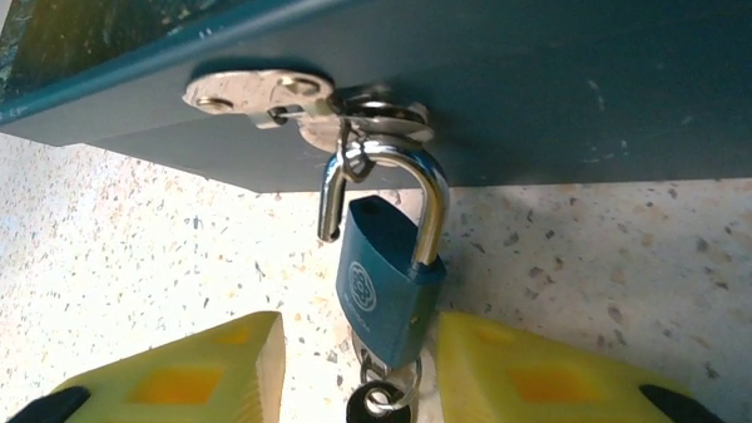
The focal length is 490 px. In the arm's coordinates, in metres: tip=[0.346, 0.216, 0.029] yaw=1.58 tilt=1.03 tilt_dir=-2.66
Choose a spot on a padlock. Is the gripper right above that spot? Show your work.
Padlock: at (384, 281)
Where the gripper would land: (364, 335)
Offset right in the picture: about 0.010 m
Offset up in the picture: about 0.009 m
Picture right, in the arm's axes = (cos(yaw), sin(yaw)) = (cos(1.58), sin(1.58)) = (-0.009, 1.000)
Picture up, in the arm's axes = (-sin(yaw), cos(yaw)) = (-1.000, -0.009)
Move = offset right * picture right + offset up * picture up = 0.010 * (-0.009, 1.000) + 0.009 * (-1.000, -0.009) = (-0.009, 0.010) m
Goal = tip + move = (0.346, 0.216) + (-0.009, 0.010) = (0.337, 0.226) m
Length of the move = sqrt((-0.009)^2 + 0.010^2) = 0.013 m
Lined up (within 0.02 m)? 0.013 < 0.02, so yes
